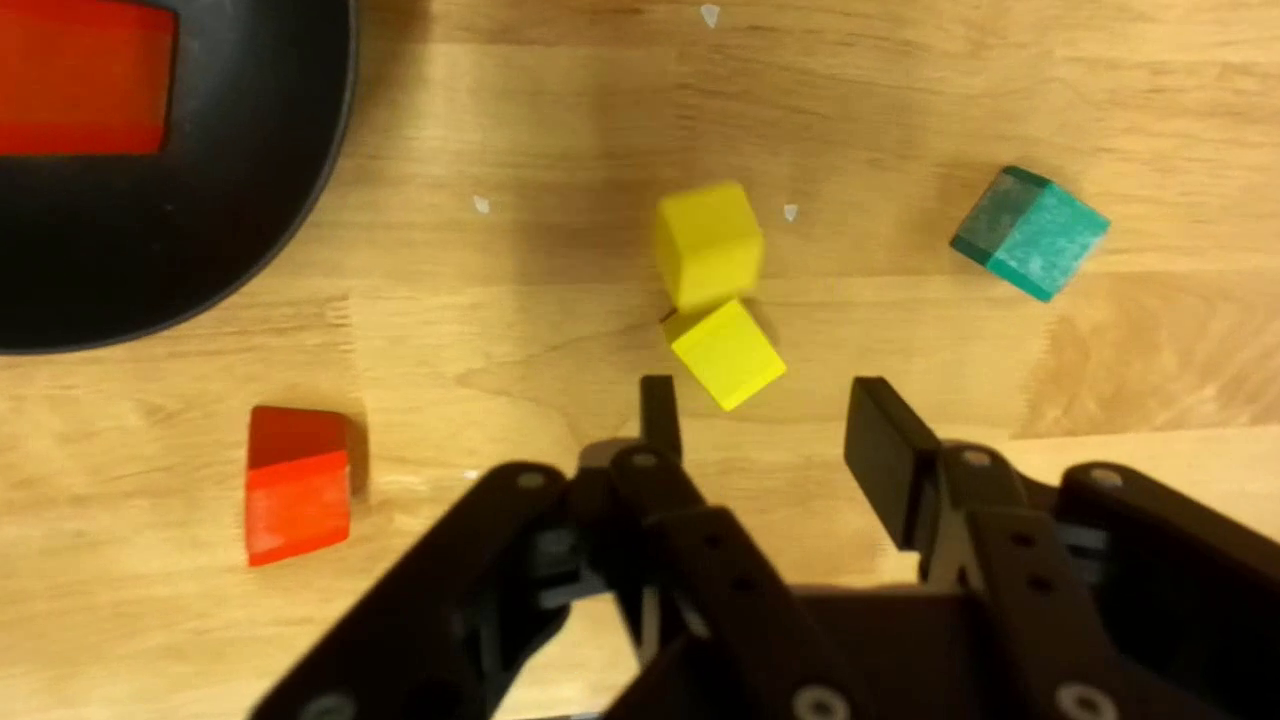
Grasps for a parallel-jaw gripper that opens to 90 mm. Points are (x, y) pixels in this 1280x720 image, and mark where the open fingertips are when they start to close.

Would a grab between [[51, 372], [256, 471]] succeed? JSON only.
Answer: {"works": false, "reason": "finger_hits_object"}

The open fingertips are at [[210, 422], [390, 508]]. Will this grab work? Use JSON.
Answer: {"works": true}

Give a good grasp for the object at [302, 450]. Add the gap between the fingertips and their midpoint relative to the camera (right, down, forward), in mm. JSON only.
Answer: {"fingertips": [[235, 465], [388, 472]], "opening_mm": 51, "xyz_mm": [-119, 38, 264]}

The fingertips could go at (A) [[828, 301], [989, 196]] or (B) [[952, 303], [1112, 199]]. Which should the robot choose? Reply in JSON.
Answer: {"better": "B", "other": "finger_hits_object"}

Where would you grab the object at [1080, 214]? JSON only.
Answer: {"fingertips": [[922, 306], [1119, 154]]}

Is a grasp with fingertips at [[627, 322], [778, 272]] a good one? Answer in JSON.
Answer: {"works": true}

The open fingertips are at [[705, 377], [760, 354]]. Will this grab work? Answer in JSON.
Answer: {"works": false, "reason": "too_narrow"}

